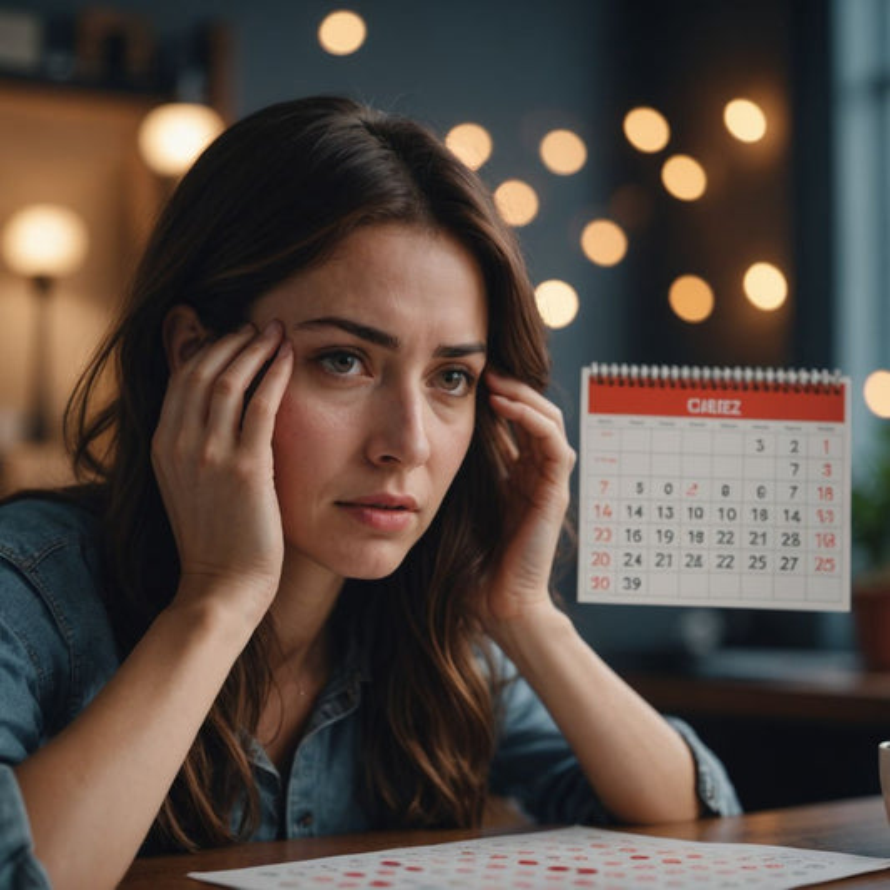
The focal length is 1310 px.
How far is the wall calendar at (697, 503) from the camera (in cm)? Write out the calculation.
Edges: (579, 488), (851, 488)
Real span ≈ 26.6 cm
Span in the image = 851 - 579 = 272 px
Distance = focal length * real span / span in the image = 1310 * 26.6 / 272 = 128.1 cm
